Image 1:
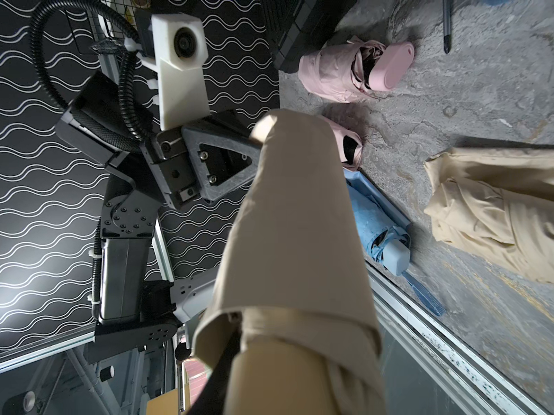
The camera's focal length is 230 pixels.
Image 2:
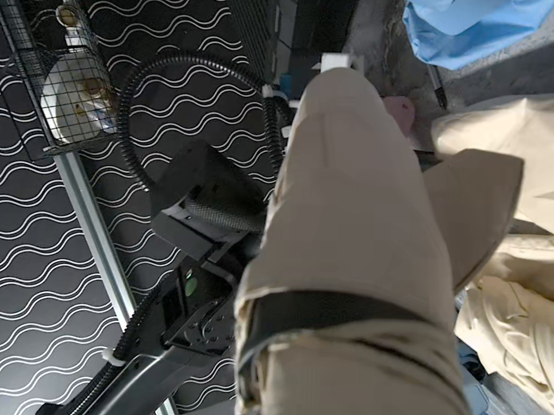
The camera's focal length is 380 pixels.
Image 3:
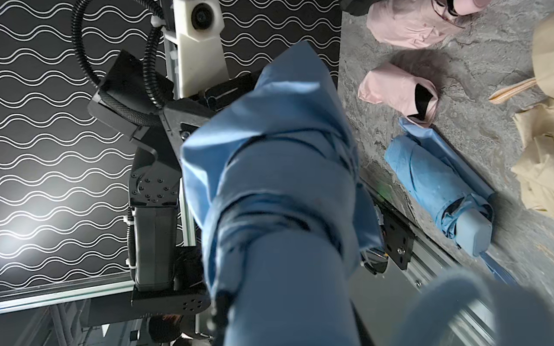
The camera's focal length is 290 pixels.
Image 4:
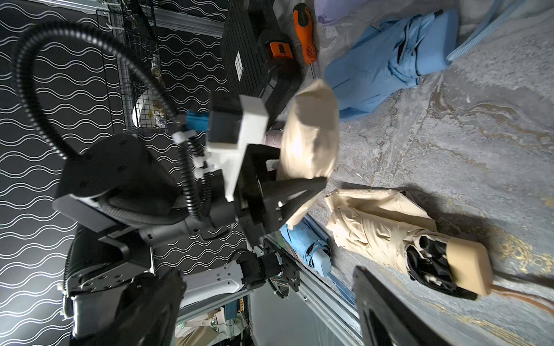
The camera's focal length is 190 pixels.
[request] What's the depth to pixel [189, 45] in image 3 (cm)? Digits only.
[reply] 24.6
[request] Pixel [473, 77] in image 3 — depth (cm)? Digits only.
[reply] 33.1
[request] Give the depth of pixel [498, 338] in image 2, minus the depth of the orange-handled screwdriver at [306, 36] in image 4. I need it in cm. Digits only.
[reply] -16.6
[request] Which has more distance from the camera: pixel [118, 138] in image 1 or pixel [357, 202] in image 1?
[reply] pixel [357, 202] in image 1
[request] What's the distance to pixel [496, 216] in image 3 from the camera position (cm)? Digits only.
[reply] 32.3
